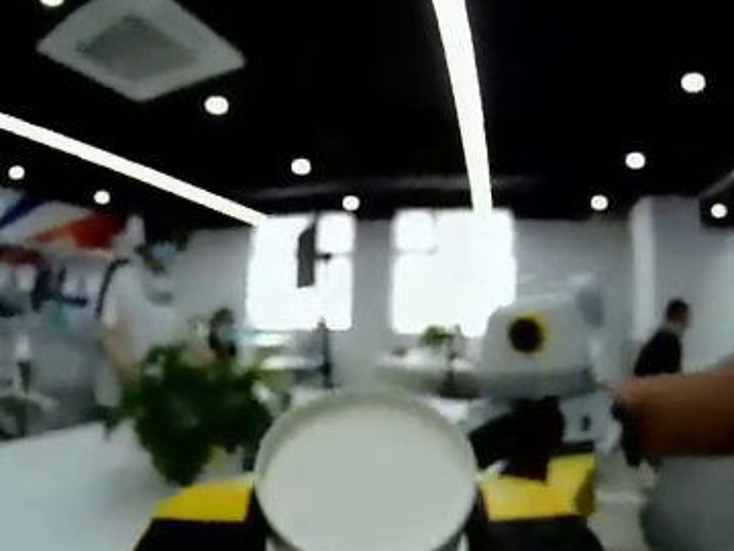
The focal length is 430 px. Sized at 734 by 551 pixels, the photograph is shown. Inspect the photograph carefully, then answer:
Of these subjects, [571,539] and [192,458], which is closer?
[571,539]

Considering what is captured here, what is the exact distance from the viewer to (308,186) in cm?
541.3

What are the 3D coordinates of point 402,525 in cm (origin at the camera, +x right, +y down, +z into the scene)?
(0.8, 5.4, 8.3)

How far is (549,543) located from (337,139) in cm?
420.3

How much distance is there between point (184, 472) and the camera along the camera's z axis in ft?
2.198

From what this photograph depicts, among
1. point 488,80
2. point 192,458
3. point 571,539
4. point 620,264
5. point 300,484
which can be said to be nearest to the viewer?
point 571,539

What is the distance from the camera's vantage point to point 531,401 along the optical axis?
0.249 meters

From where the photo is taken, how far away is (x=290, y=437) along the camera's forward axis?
10.5cm

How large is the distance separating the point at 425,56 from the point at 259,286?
4.271 m

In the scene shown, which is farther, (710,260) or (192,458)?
(710,260)

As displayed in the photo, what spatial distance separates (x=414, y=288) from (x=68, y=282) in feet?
14.603

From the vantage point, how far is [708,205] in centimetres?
401.2

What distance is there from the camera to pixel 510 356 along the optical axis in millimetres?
257

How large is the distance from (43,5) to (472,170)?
385.4 centimetres

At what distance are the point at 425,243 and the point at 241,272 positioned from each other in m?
2.701

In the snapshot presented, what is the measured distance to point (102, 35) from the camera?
1.716 m

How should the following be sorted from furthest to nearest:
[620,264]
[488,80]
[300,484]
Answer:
[620,264]
[488,80]
[300,484]

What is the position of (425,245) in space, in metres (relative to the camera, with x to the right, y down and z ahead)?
(0.758, -0.386, 5.625)

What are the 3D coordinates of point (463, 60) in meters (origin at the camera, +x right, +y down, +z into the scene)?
(0.556, -1.230, 2.227)

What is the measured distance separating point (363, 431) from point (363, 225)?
5.863m

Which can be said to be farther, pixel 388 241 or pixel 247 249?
pixel 247 249

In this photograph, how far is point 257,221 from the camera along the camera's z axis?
6325 millimetres

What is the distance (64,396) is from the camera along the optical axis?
1647mm
